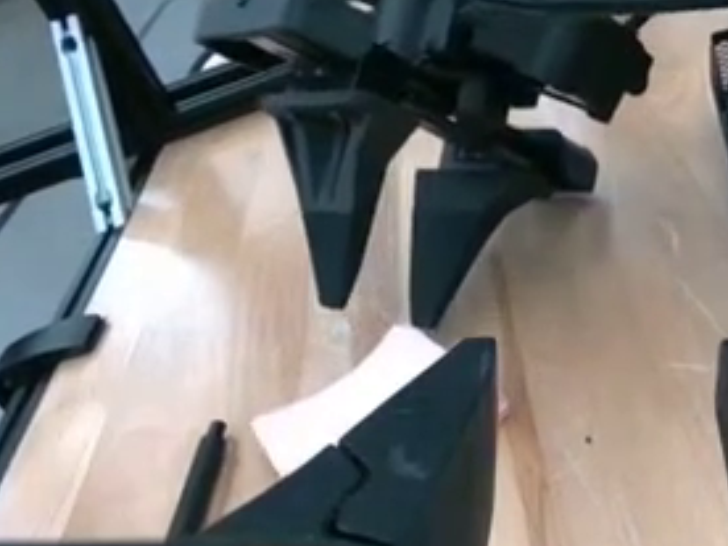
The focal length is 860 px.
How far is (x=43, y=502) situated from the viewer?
0.378 metres

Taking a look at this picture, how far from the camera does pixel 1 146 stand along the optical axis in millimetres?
731

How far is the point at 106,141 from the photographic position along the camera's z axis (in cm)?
58.8

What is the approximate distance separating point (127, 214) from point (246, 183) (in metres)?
0.085

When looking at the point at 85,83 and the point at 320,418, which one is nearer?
the point at 320,418

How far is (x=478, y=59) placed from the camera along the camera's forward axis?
1.043 feet

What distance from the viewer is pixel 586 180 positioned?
0.380 meters

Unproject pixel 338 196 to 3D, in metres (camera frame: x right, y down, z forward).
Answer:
(-0.007, -0.028, 0.314)

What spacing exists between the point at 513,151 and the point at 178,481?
18.9cm

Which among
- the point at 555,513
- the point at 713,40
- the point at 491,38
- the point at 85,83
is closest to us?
the point at 555,513

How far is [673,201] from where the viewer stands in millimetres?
355

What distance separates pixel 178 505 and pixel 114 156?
1.030 feet

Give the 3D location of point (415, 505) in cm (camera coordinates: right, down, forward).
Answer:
(0.4, 1.7, 6.5)

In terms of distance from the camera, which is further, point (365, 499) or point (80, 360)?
point (80, 360)

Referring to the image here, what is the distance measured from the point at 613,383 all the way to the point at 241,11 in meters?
0.176

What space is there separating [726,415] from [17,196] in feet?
2.223

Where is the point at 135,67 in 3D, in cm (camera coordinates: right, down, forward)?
(-15.6, -14.6, 63.2)

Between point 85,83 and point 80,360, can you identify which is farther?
point 85,83

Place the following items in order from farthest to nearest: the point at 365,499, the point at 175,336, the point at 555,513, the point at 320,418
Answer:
the point at 175,336 > the point at 320,418 > the point at 555,513 > the point at 365,499

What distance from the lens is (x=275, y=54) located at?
29.0cm

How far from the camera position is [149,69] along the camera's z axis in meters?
0.646

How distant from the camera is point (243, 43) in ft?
0.938

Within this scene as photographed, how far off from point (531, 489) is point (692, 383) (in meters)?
0.064
